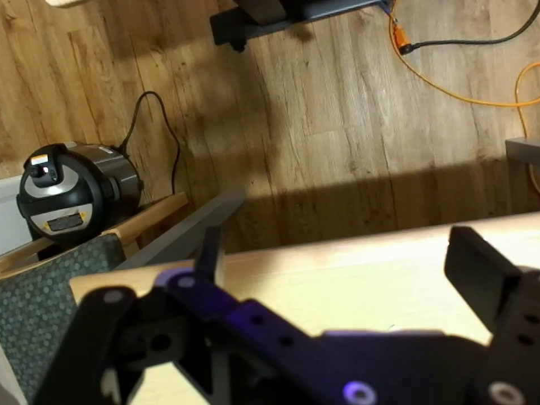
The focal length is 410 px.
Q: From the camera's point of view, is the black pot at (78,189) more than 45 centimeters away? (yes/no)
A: yes
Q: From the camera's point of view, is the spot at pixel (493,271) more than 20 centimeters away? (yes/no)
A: no
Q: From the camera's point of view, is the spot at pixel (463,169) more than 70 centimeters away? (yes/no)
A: yes
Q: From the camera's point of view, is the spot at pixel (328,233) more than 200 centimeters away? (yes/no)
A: no
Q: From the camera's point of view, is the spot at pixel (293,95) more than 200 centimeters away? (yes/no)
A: no
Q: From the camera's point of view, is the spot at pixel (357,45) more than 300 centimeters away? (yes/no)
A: no
